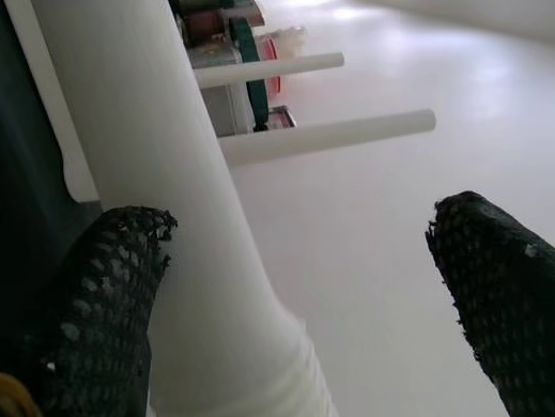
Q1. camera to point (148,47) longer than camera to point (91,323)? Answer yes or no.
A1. yes

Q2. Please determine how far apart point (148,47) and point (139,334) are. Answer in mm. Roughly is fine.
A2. 62 mm

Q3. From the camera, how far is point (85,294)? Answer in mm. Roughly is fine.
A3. 65 mm

